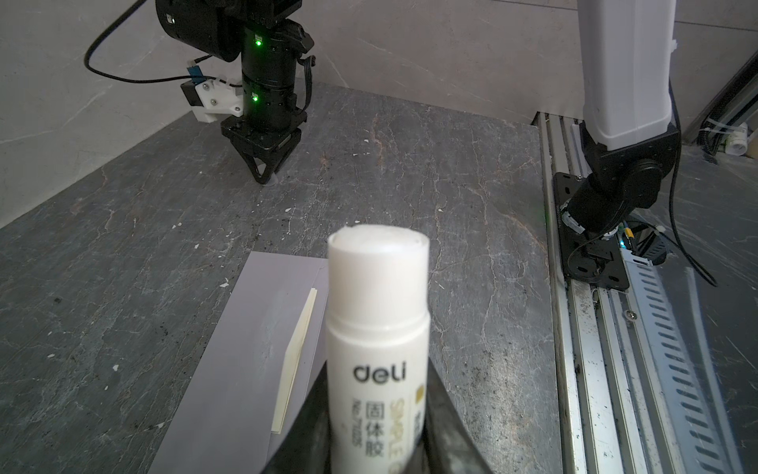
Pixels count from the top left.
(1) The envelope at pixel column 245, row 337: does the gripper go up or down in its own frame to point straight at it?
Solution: down
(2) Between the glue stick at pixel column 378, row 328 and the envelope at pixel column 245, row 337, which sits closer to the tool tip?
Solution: the glue stick
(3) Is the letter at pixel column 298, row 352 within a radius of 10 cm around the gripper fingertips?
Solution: nope
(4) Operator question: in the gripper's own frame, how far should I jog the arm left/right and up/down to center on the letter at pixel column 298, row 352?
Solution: left by 7.9 cm; down by 14.2 cm
